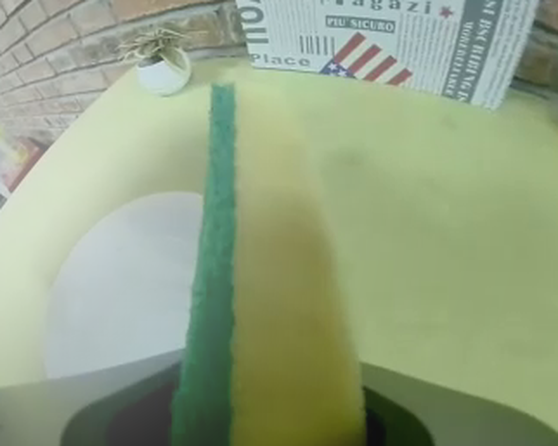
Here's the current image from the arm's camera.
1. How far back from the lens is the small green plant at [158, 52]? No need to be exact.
9 inches.
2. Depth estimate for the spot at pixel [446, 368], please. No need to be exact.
4 inches.
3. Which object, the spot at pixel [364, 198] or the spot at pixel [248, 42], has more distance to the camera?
The spot at pixel [248, 42].
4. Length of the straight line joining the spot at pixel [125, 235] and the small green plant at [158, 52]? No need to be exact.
8 inches.
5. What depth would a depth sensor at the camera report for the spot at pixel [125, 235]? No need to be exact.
6 inches.
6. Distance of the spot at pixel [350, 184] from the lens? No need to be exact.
7 inches.
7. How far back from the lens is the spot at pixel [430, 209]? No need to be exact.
6 inches.
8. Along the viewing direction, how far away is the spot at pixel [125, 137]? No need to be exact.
10 inches.
